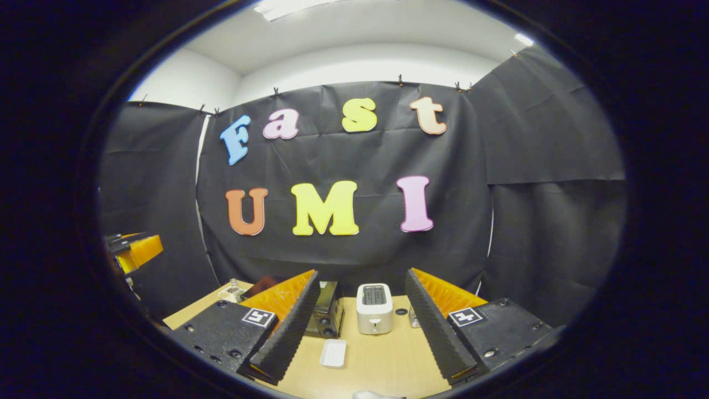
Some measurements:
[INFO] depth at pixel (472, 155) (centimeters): 77.7
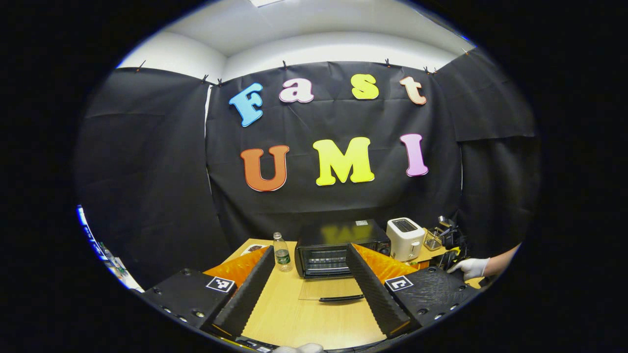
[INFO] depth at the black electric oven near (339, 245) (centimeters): 44.6
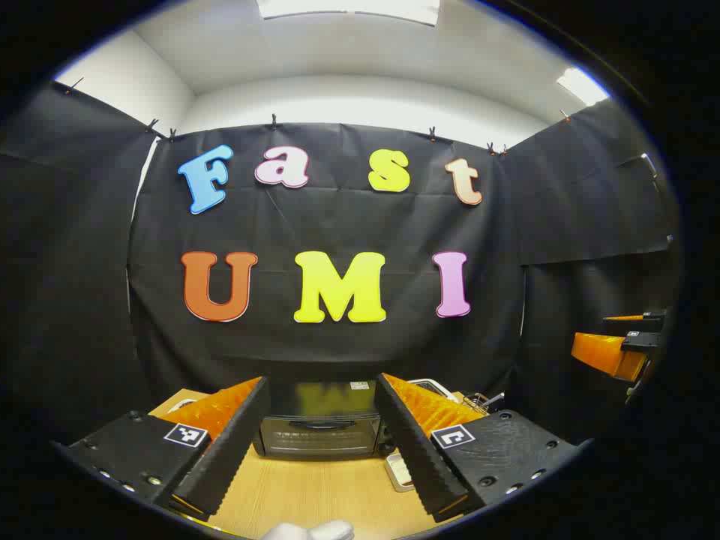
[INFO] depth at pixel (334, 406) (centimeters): 44.1
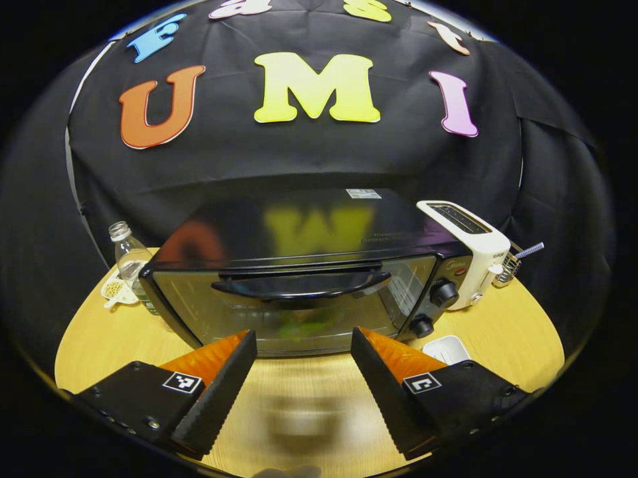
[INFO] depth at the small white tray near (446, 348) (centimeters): 21.9
